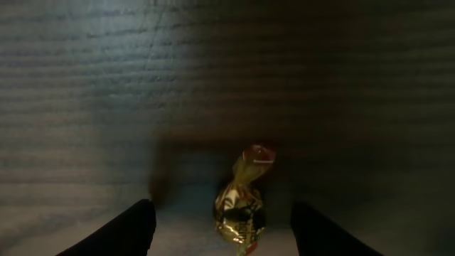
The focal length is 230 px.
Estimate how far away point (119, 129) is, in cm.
8.6
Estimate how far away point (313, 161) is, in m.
0.091
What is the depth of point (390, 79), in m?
0.078
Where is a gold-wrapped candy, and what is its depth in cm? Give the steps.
Location: (242, 206)
Opposite edges: (217, 195), (262, 202)
Size in pixels = √((262 - 217)² + (202 - 195)²) = 46 px
Real size ≈ 1.8 cm
Depth = focal length × real size / size in pixels = 230 × 1.8 / 46 = 9.0 cm
